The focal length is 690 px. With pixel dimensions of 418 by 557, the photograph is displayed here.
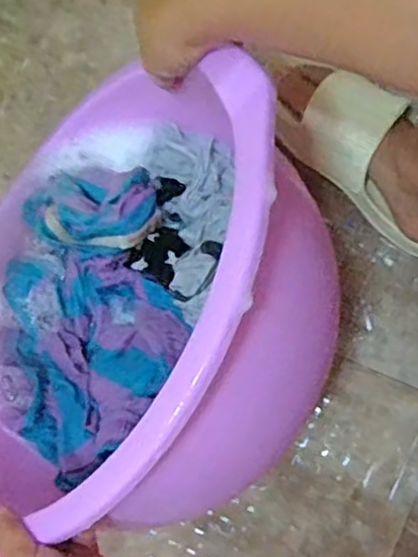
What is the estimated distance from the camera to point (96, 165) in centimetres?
62.9

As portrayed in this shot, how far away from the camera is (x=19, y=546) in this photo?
400 millimetres

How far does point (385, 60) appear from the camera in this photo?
354 mm

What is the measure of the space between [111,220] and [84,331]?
104 mm

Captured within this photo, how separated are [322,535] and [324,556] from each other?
21 millimetres

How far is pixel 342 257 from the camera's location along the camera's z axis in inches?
27.18

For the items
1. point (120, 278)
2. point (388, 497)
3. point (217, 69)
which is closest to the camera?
point (217, 69)

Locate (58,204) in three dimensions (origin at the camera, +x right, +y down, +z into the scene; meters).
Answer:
(-0.131, -0.063, 0.606)

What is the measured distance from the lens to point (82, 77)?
740 mm

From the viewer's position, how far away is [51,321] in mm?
633

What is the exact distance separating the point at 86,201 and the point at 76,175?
3.7 centimetres

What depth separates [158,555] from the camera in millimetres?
698

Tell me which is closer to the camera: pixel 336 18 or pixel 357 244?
pixel 336 18

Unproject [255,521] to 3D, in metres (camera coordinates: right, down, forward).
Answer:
(0.048, 0.250, 0.693)

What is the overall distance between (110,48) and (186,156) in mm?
206

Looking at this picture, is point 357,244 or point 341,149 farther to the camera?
point 357,244

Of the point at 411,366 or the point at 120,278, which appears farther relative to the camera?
the point at 411,366

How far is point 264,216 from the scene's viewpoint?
1.297ft

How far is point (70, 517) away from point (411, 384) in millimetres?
396

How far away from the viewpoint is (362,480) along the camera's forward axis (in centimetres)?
67.9

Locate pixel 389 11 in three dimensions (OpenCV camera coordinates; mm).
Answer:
(85, -125, 338)

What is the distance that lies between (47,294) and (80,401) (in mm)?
108

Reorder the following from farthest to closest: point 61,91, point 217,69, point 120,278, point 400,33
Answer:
point 61,91, point 120,278, point 217,69, point 400,33
